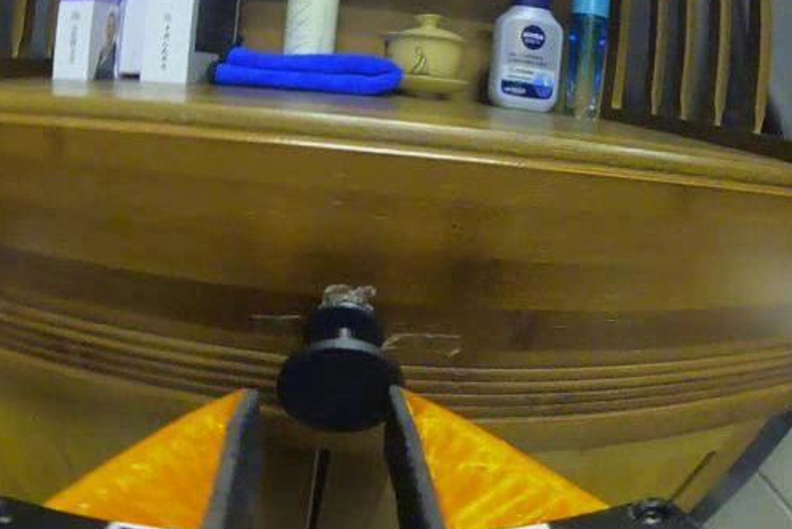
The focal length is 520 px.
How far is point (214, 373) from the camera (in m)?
0.211
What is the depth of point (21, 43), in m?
0.345
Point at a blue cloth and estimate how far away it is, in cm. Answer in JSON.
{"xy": [285, 71], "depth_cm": 37.3}
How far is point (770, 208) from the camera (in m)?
0.180
